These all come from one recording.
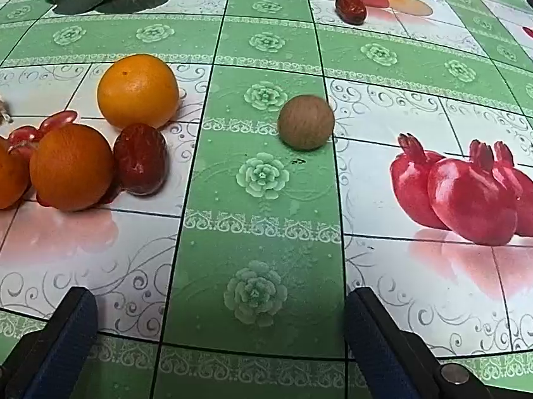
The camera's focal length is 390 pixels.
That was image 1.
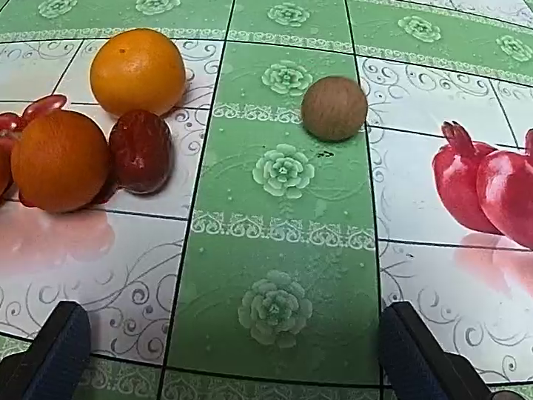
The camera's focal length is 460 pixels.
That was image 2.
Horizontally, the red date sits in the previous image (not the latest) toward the left.
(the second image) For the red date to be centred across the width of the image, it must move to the right.
